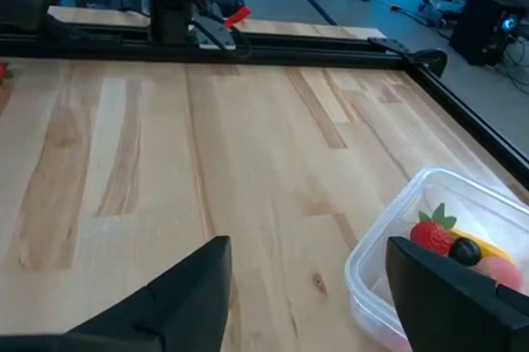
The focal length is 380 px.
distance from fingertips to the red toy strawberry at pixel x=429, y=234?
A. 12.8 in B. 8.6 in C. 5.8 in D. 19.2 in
B

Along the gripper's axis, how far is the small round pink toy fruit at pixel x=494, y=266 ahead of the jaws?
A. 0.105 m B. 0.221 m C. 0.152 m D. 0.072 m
C

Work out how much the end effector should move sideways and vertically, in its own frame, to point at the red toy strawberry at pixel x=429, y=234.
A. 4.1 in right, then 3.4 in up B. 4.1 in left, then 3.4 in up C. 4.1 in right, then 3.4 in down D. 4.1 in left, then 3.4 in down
C

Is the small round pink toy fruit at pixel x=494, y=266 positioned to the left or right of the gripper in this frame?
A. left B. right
B

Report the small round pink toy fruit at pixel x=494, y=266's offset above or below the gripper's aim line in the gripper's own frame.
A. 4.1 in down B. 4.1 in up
A

